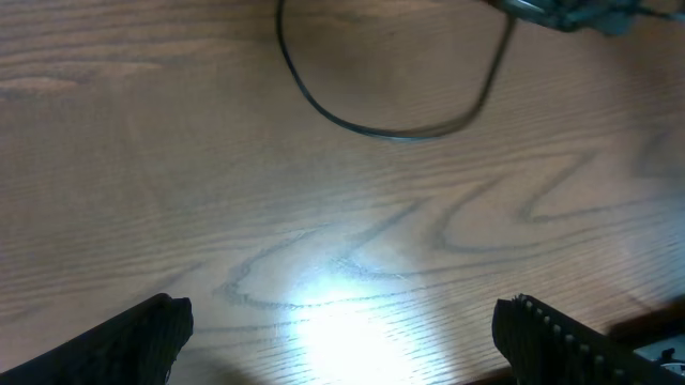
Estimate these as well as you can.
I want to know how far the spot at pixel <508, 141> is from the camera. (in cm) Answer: 35.3cm
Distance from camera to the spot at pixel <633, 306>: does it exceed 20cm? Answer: yep
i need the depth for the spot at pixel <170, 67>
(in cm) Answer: 31.1cm
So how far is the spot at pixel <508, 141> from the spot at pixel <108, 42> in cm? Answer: 38.8cm
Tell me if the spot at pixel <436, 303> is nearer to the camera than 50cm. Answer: yep
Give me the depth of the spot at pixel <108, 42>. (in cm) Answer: 30.4cm
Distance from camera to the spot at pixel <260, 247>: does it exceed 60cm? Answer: nope
